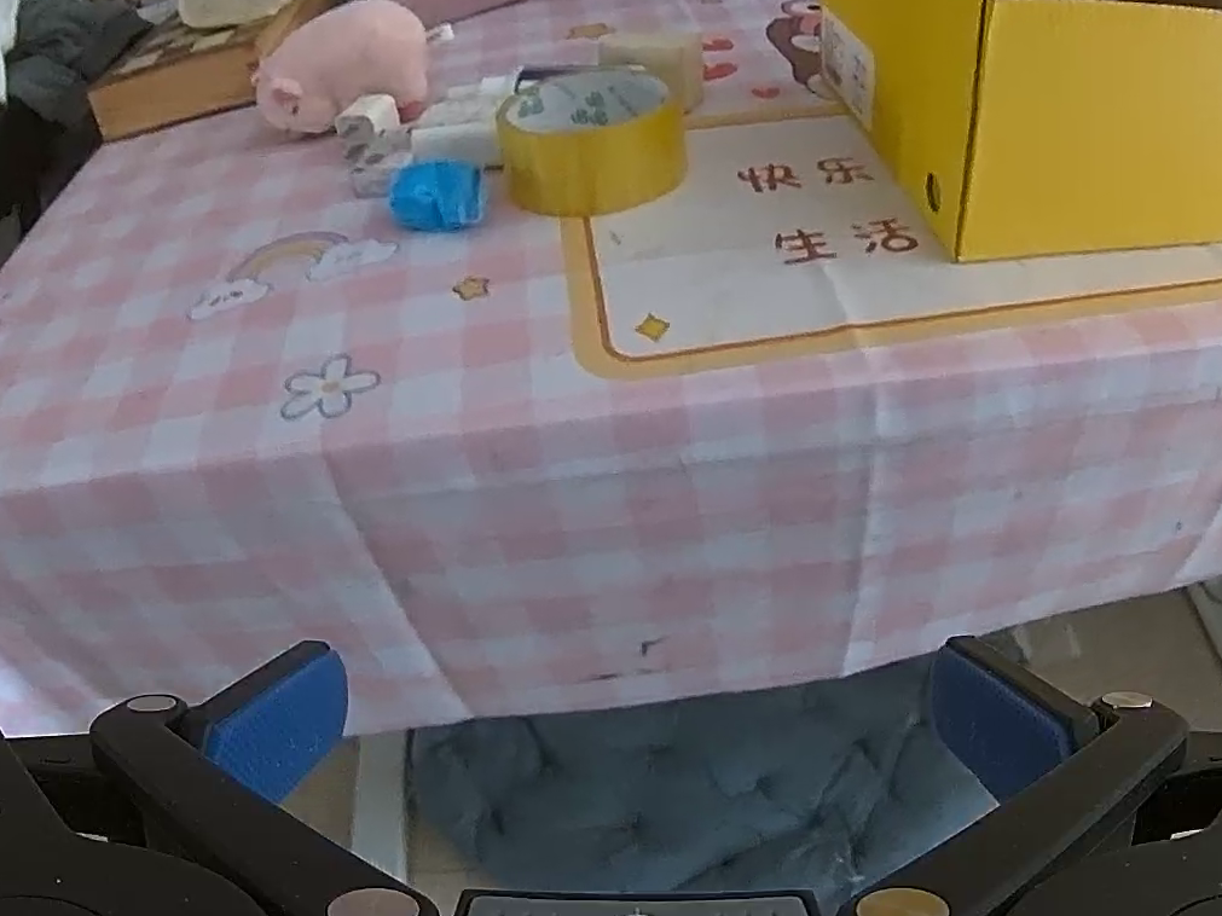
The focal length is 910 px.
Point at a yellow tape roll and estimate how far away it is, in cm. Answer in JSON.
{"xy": [594, 143], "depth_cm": 38.3}
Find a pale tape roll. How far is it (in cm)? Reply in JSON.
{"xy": [658, 62], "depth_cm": 46.3}
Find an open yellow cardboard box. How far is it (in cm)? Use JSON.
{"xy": [1099, 104], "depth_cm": 30.7}
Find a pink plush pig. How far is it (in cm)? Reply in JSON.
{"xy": [349, 62], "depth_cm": 47.7}
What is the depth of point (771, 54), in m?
0.544
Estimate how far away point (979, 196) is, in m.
0.335
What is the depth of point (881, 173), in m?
0.418
